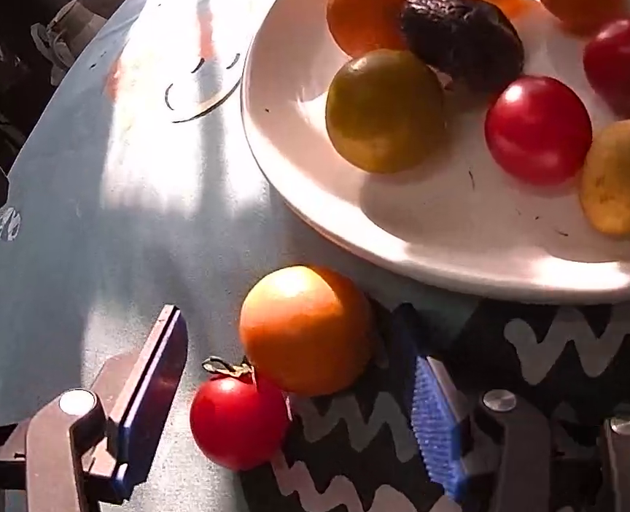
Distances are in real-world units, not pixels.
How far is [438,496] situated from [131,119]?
0.291 metres

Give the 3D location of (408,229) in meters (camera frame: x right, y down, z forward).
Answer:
(0.028, -0.008, 0.131)

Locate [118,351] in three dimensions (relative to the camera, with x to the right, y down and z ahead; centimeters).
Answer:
(-9.0, 4.6, 19.1)

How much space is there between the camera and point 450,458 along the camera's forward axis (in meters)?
0.075

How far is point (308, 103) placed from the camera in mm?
180

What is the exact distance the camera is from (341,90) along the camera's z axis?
13.0 cm

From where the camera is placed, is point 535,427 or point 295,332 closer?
point 535,427

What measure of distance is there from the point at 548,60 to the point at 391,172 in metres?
0.076

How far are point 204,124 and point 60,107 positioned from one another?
0.812 ft

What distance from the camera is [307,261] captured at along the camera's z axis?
6.35 inches

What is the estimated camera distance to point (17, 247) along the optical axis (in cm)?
29.8

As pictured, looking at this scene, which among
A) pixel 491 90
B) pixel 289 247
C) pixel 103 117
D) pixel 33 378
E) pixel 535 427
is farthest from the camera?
pixel 103 117

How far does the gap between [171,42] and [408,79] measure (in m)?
0.265

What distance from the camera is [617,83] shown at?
102 mm

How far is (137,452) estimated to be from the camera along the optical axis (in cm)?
7.7

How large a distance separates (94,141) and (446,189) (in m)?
0.272

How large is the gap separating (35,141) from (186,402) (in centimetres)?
36.0

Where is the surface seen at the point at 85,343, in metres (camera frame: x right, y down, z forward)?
(-0.116, 0.048, 0.206)

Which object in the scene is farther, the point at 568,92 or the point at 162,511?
the point at 162,511

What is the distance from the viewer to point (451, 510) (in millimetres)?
103

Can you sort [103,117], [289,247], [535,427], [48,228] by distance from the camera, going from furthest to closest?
[103,117], [48,228], [289,247], [535,427]

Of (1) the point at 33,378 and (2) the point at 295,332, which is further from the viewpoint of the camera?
(1) the point at 33,378

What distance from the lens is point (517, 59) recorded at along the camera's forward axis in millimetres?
122
